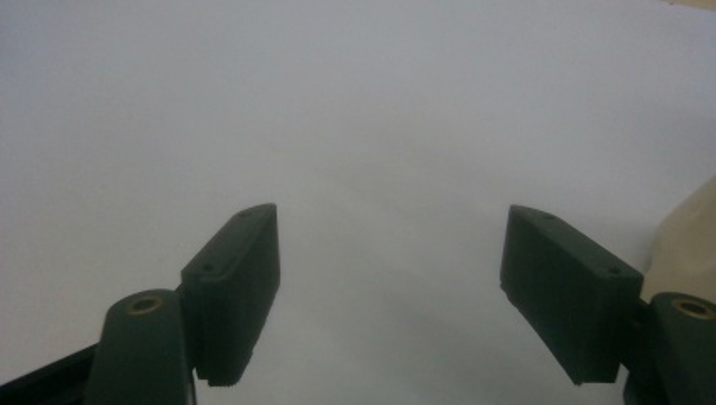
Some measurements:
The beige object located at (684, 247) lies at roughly 13.1 centimetres from the camera.
